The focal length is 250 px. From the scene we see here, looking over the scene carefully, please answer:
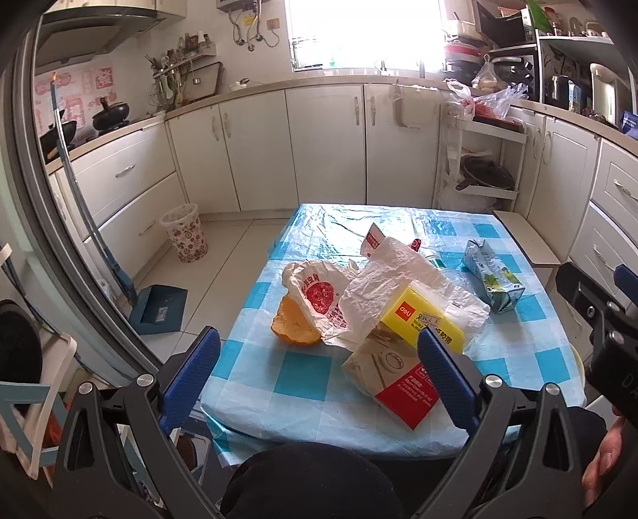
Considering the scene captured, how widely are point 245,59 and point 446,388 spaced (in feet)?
6.323

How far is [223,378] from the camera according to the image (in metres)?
0.245

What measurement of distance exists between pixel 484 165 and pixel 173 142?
168.0 centimetres

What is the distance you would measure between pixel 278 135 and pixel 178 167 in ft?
2.212

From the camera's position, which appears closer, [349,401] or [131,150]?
[349,401]

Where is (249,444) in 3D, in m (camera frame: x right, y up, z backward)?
(-0.069, -0.187, -0.190)

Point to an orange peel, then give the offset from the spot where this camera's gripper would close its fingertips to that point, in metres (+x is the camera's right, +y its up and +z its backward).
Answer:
[292, 328], offset (-0.030, -0.050, -0.162)

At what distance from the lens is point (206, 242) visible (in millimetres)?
1248

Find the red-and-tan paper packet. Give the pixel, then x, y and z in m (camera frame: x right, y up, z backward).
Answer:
(399, 383), at (0.076, -0.115, -0.199)

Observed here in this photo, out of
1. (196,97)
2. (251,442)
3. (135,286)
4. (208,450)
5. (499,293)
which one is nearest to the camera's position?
(251,442)

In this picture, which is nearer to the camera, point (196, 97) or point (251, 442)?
point (251, 442)

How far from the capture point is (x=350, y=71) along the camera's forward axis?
126.4cm

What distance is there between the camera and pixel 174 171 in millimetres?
1256

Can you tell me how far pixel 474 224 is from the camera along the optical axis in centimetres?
46.8

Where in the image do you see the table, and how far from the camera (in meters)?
(304, 383), 0.242 meters

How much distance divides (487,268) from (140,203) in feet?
4.569

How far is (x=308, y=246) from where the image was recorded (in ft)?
1.472

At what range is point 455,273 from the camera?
35.8 cm

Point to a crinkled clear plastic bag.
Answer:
(458, 278)

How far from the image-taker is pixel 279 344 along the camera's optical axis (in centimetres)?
28.5

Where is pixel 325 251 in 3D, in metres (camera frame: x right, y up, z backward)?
(0.013, 0.014, -0.433)
